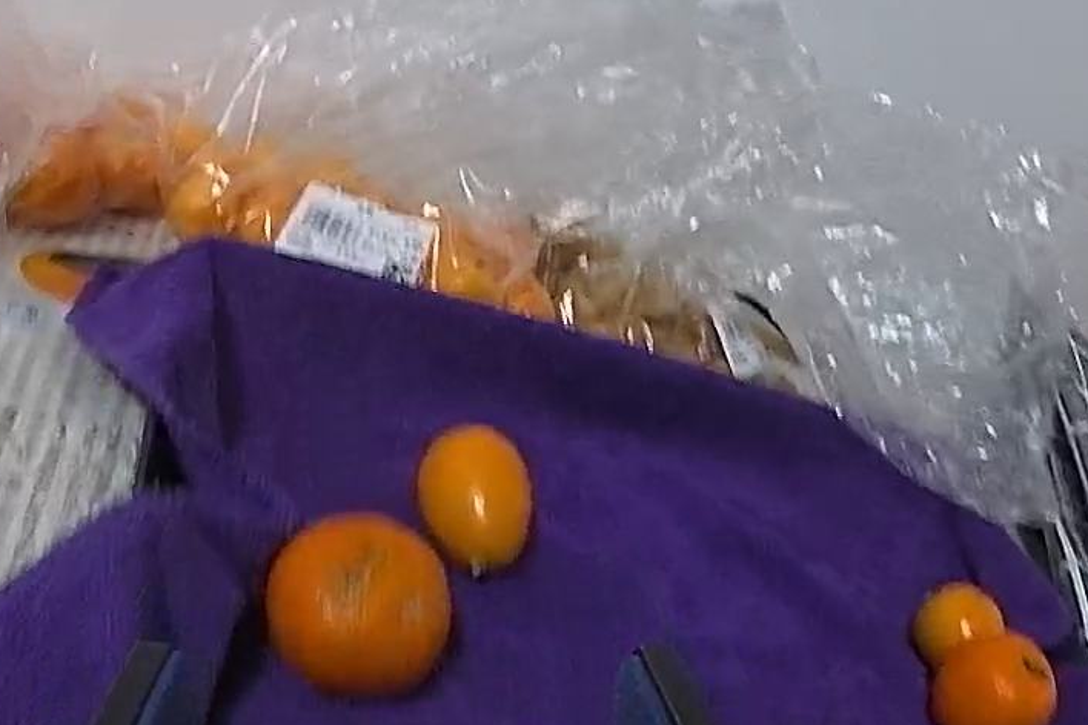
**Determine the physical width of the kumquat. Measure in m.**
0.032 m.

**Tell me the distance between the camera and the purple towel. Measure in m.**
0.276 m.

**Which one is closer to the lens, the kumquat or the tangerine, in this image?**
The tangerine.

